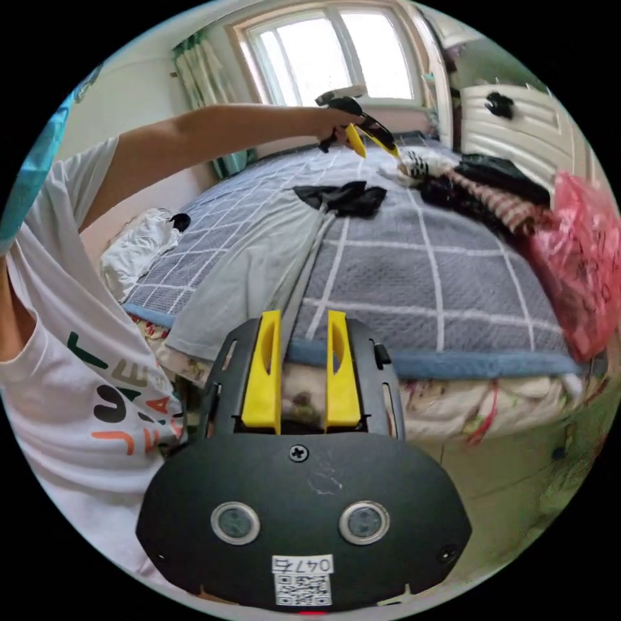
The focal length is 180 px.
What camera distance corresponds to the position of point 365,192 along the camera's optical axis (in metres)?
0.481

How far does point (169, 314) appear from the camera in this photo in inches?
14.43

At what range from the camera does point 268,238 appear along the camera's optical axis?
1.488ft

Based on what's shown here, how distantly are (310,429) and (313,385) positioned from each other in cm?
5.9

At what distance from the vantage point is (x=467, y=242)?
0.294 metres

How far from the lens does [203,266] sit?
45.9cm

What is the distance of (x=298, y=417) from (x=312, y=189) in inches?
27.76

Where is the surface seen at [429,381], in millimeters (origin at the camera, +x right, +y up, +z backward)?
(151, -87, -195)

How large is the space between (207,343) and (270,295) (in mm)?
148

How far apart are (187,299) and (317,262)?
32.7 centimetres

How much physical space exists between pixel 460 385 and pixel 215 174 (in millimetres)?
2575

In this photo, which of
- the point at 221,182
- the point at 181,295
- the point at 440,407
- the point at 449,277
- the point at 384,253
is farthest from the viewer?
the point at 221,182

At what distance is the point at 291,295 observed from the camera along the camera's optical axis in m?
0.320

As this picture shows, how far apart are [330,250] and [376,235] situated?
111 mm

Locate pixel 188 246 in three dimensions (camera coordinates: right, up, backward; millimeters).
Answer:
(-487, 264, -588)

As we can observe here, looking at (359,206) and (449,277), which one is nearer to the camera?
(449,277)

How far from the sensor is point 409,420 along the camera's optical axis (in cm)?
18.1

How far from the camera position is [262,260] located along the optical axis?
0.391 meters

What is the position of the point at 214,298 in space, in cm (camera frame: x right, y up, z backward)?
(-21.0, 3.3, -35.6)

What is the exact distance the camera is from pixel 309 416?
21.1 cm

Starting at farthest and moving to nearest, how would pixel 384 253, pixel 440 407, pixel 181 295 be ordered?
pixel 181 295
pixel 384 253
pixel 440 407

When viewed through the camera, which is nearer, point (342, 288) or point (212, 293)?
point (342, 288)

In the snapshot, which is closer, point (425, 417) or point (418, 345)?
point (425, 417)
